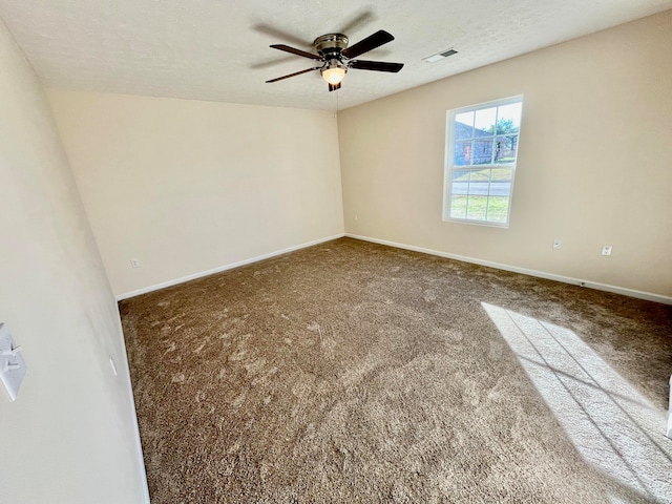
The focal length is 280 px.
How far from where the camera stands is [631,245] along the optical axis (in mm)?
2660

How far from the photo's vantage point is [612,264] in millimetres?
2809

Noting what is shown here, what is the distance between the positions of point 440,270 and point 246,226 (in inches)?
120

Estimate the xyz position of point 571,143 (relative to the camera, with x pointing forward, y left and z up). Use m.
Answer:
(2.81, -2.41, 1.11)

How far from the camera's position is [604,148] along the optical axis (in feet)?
8.69

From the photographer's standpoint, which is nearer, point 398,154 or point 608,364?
point 608,364

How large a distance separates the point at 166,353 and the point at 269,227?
8.84ft

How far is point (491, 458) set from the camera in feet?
4.60

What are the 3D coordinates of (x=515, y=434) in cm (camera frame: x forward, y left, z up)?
(152, -99, -100)

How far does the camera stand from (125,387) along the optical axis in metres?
1.80

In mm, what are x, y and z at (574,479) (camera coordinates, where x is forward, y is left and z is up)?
(1301, -1127, -1073)

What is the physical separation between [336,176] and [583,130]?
368 centimetres

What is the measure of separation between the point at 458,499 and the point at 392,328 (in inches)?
53.4

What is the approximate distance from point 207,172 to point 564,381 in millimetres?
4450

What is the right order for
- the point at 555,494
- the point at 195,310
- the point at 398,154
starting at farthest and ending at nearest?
the point at 398,154
the point at 195,310
the point at 555,494

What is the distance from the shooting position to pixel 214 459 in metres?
1.49

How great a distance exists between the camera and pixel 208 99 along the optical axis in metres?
3.68

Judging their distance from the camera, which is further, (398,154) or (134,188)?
(398,154)

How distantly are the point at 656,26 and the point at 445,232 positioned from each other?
263 cm

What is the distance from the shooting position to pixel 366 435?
156 cm

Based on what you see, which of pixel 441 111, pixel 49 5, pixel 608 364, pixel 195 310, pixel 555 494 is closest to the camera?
pixel 555 494

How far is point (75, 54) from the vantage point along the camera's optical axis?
2.17m

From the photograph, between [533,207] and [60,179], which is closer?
[60,179]
